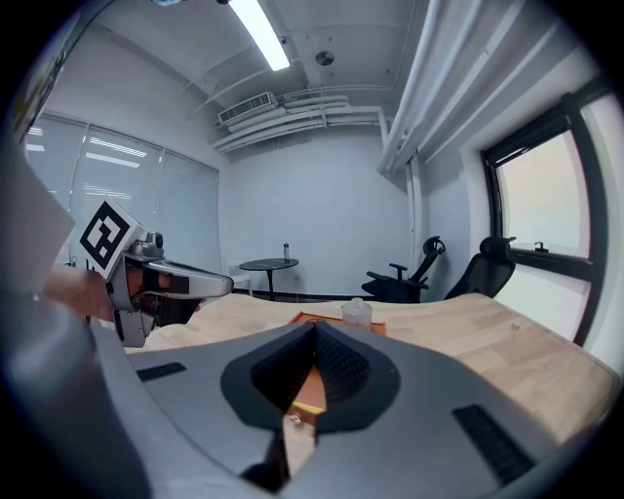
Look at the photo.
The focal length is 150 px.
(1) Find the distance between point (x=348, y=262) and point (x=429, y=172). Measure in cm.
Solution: 159.6
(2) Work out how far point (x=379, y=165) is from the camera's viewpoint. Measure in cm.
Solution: 179.3
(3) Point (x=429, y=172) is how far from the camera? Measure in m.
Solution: 1.380
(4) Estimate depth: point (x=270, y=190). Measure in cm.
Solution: 227.2
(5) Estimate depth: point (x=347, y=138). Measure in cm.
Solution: 196.5
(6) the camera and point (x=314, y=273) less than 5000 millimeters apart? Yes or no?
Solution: yes
